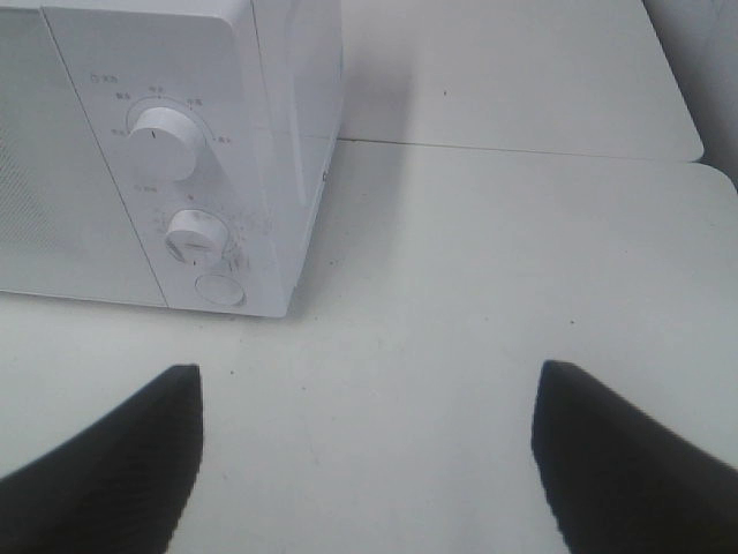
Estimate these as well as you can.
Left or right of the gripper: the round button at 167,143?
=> Looks like left.
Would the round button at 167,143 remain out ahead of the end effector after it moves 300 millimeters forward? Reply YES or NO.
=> NO
